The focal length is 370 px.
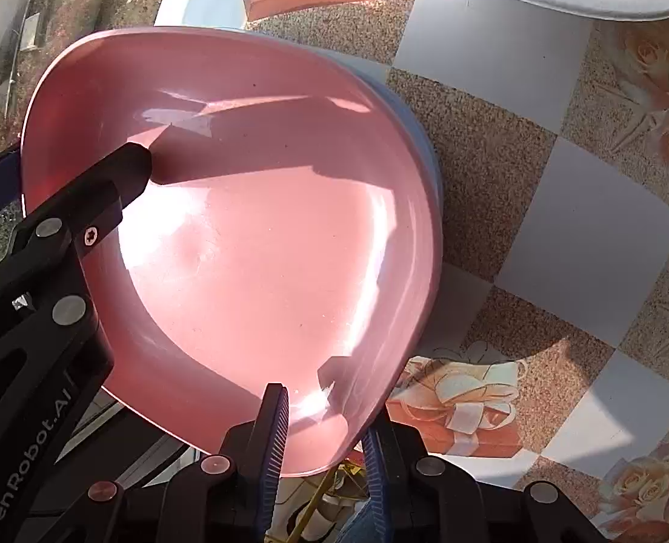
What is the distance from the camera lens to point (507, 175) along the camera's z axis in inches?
5.29

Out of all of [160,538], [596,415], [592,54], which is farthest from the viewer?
[596,415]

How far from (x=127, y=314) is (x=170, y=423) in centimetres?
6.2

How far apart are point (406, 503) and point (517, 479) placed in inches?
5.75

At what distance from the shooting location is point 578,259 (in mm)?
131

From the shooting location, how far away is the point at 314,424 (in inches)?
5.98

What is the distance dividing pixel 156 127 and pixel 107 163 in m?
0.02

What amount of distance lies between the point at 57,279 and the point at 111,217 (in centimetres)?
4.2

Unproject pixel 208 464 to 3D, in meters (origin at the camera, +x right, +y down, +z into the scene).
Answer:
(-0.029, 0.044, 0.074)

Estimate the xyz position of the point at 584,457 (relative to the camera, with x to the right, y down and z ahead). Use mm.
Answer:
(136, 96, 150)

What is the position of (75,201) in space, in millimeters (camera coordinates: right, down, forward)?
(-85, -25, 101)

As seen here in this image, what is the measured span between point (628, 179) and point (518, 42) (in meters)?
0.07

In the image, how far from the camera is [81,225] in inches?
3.97

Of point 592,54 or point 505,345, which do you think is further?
point 505,345

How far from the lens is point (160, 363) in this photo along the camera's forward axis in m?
0.18

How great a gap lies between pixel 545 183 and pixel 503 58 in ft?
0.17

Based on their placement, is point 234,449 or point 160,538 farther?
point 234,449

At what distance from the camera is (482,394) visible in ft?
0.54

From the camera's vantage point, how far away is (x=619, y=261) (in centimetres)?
12.3

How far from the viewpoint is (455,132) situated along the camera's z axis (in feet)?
0.45

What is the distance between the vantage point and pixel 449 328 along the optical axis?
0.16 meters

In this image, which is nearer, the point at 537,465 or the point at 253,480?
the point at 253,480

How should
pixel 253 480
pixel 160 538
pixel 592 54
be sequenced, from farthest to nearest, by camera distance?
pixel 592 54, pixel 253 480, pixel 160 538
